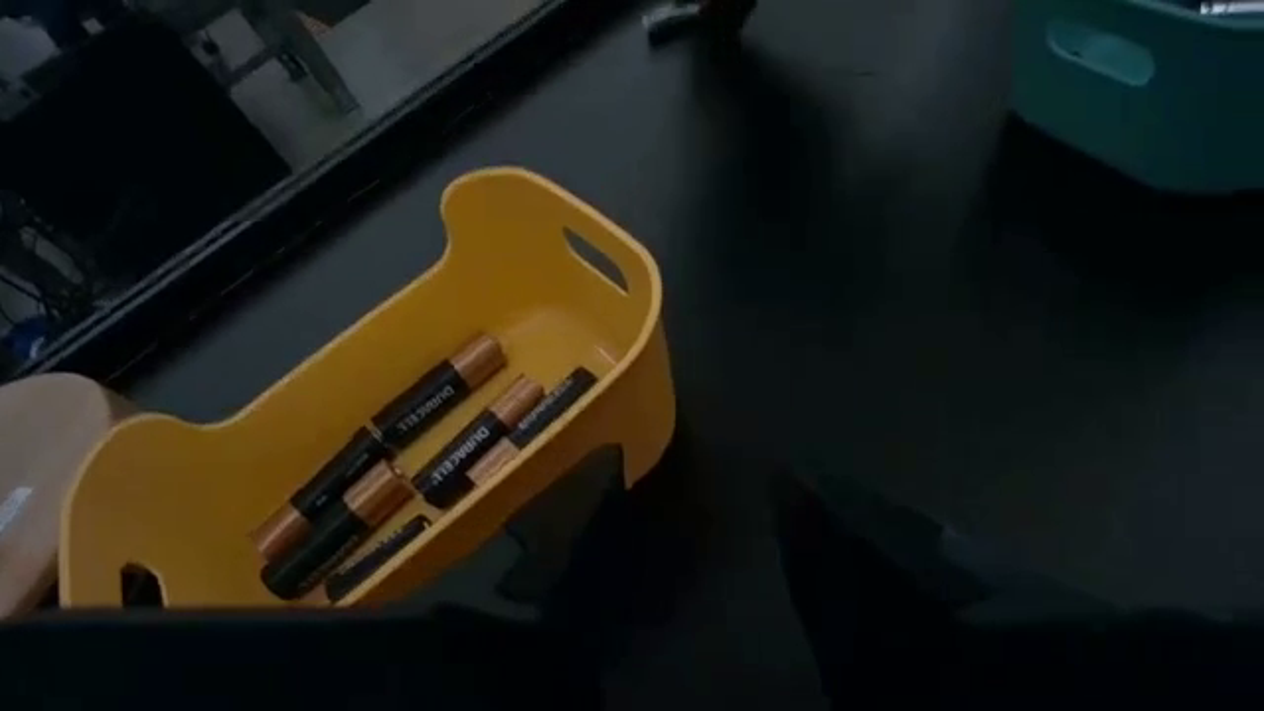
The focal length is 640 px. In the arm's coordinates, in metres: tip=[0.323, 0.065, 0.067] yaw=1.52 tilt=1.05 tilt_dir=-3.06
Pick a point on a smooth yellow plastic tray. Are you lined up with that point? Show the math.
Smooth yellow plastic tray: at (494, 277)
Where the gripper would land if lowered vertically: (736, 604)
Gap right in the image ≈ -0.071 m
Gap up in the image ≈ 0.112 m
Image right, in the arm's axes = (cos(yaw), sin(yaw)) = (cos(1.52), sin(1.52)) = (0.051, 0.999)
Image up, in the arm's axes = (-sin(yaw), cos(yaw)) = (-0.999, 0.051)
Move = gap right × image right + gap up × image up = -0.071 × (0.051, 0.999) + 0.112 × (-0.999, 0.051) = (-0.116, -0.065) m
New position = tip + move = (0.323, 0.065) + (-0.116, -0.065) = (0.207, 0.000) m
Distance to move = √((-0.116)² + (-0.065)²) = 0.133 m
Lined up (within 0.02 m)? 0.133 ≥ 0.02, so no
